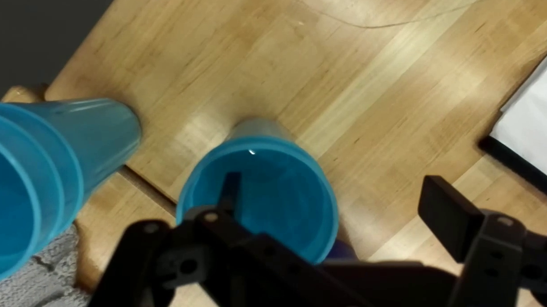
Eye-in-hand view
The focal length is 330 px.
The real-world distance between pixel [96, 64] and pixel [343, 200] is approximately 0.235 metres.
Looking through the camera, pixel [343, 200] is about 0.293 metres away.
The estimated depth of pixel [56, 275] from the camera is 0.282 metres.
The depth of pixel [461, 139] is 0.281 metres.
The distance from the camera to pixel [201, 108] is 0.270 metres.
From where the picture was taken, pixel [96, 64] is about 0.259 metres away.
The photo places pixel [288, 101] at a depth of 0.270 metres.
